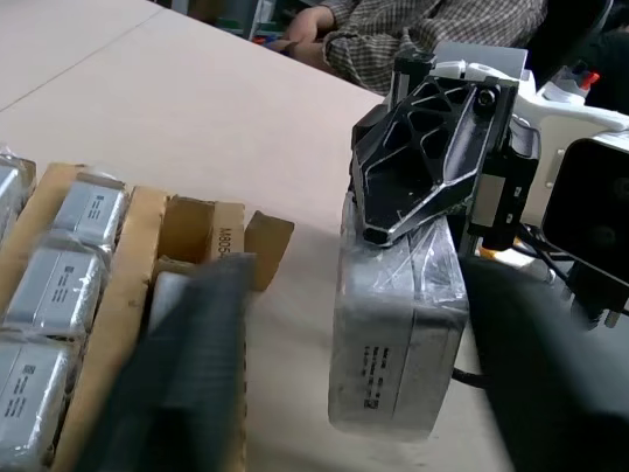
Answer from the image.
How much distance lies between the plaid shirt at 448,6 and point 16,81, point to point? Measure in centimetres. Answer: That's roughly 75.5 cm.
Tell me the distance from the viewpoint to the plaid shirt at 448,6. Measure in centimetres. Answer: Estimated at 83.8 cm.
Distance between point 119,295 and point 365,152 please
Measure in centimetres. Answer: About 11.8 cm.
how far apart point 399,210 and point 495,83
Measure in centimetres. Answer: Approximately 5.8 cm.
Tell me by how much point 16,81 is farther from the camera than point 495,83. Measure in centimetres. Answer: Roughly 20.7 cm.
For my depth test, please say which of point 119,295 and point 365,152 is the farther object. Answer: That's point 119,295.
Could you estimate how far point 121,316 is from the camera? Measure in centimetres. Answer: I'd say 17.0 cm.
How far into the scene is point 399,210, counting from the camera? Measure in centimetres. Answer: 10.0 cm.
